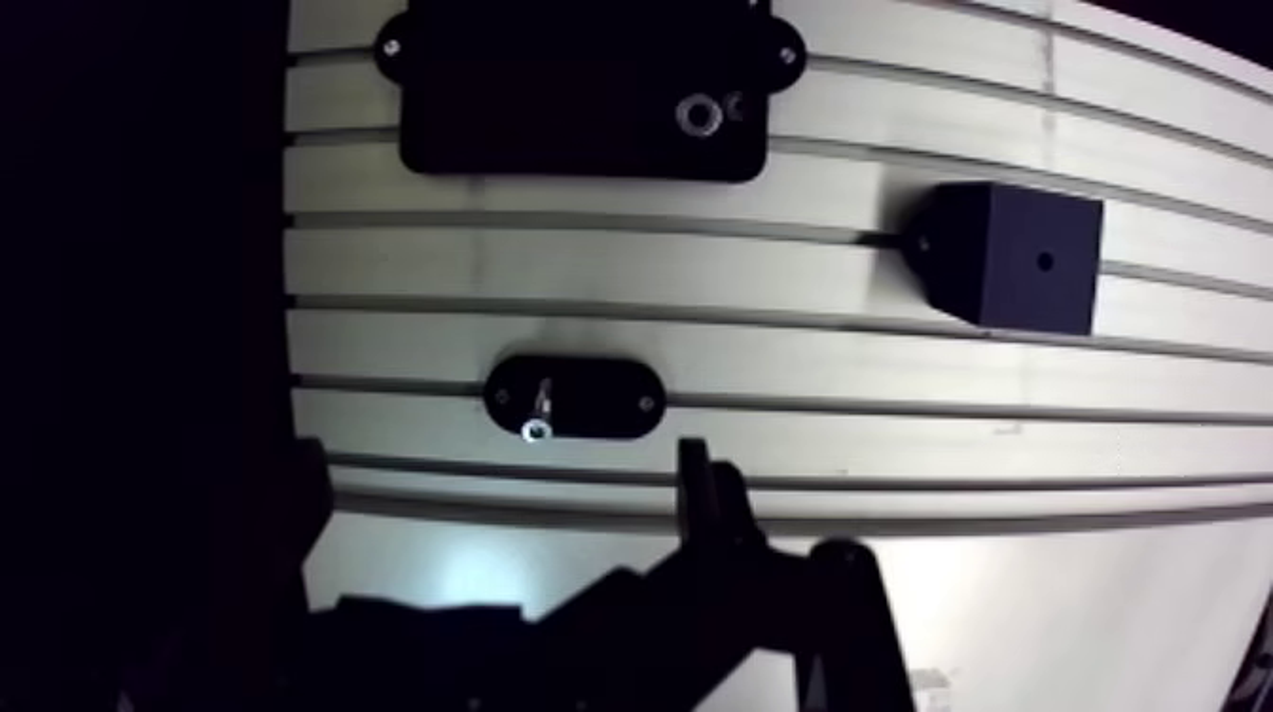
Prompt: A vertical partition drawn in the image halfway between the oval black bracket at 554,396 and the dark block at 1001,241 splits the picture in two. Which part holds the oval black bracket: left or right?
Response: left

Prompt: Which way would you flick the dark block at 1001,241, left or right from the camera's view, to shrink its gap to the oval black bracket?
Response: left

